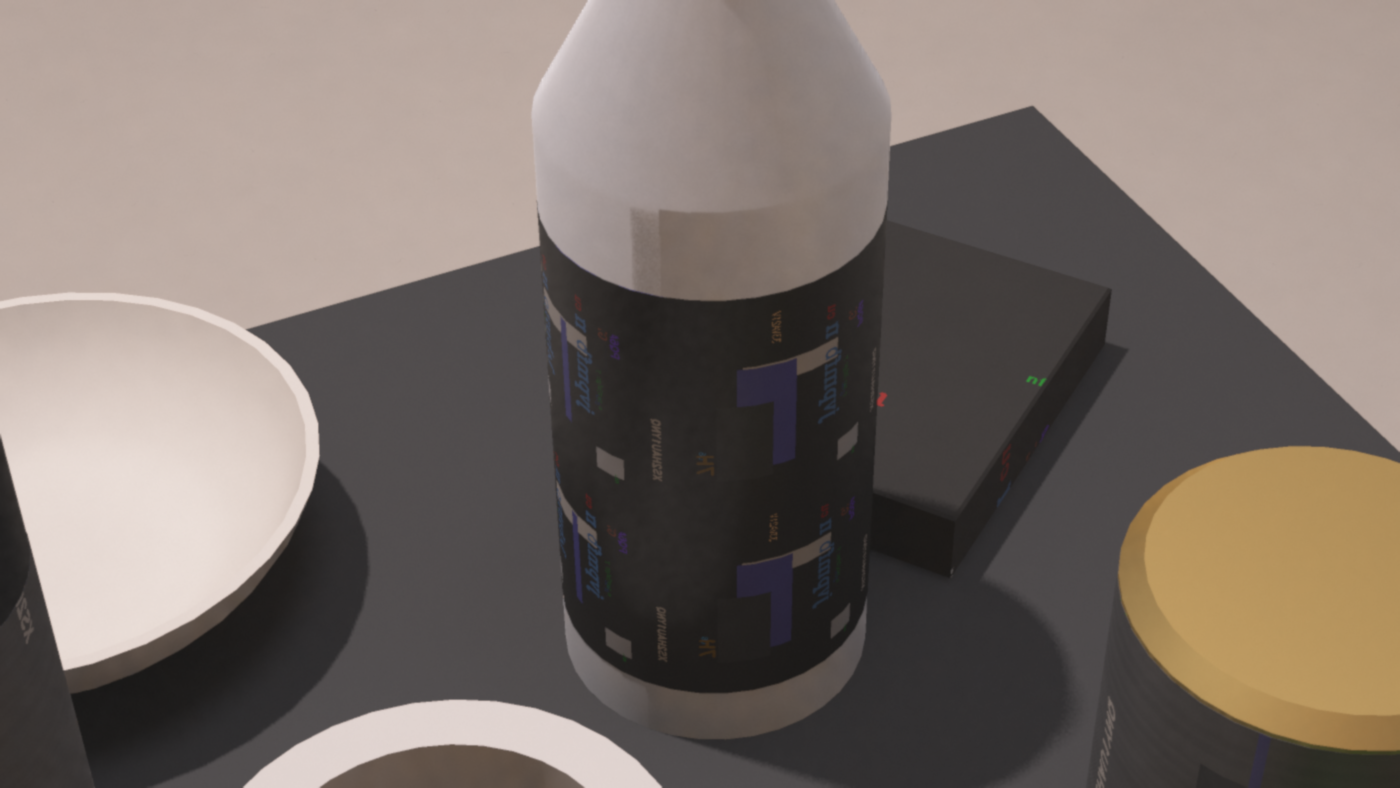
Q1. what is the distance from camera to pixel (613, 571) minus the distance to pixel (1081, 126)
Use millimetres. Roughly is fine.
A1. -1391 mm

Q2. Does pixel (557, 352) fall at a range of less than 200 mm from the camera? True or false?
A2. false

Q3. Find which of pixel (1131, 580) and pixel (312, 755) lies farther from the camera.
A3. pixel (312, 755)

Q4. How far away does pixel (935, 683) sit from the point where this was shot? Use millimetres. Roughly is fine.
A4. 541 mm

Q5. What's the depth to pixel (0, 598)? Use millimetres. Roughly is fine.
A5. 395 mm

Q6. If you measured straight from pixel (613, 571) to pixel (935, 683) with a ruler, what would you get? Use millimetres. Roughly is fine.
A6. 85 mm

